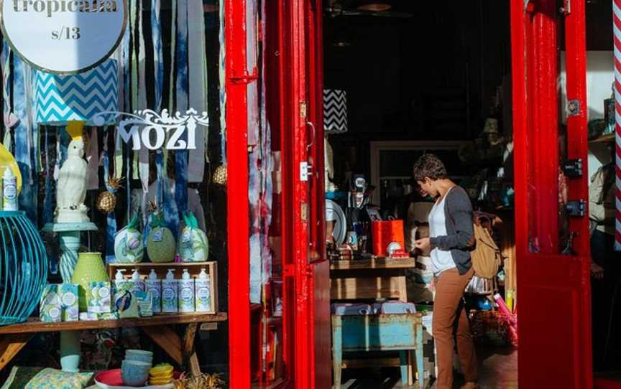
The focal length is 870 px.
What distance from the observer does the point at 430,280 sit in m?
8.57

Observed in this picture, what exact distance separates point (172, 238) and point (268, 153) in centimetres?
126

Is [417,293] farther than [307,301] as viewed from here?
Yes

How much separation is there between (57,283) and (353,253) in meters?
2.91

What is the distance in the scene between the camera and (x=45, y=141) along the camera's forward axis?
5762 millimetres

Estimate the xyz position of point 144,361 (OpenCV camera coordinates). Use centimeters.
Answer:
(-101, 101, 525)

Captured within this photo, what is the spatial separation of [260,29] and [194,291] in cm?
186

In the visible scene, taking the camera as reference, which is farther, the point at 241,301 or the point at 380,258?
the point at 380,258

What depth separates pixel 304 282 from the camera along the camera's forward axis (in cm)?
443

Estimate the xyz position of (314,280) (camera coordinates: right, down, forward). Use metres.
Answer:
(0.02, 0.46, 4.59)

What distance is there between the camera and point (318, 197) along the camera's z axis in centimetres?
498

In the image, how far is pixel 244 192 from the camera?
371cm

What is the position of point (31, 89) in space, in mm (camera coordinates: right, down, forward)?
(-1852, -699, 5754)

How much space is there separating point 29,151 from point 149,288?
125cm

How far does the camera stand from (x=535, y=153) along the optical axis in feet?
15.0

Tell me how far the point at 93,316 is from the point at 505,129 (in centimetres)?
533

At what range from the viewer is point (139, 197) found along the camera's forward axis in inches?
232

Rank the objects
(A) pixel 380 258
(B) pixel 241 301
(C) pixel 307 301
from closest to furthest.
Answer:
1. (B) pixel 241 301
2. (C) pixel 307 301
3. (A) pixel 380 258

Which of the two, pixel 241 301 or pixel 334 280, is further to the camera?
pixel 334 280

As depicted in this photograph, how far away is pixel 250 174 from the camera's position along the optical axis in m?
4.73

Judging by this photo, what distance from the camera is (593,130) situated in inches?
233

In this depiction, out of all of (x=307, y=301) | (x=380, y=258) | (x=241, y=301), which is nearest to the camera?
(x=241, y=301)

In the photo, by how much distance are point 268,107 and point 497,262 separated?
269 cm
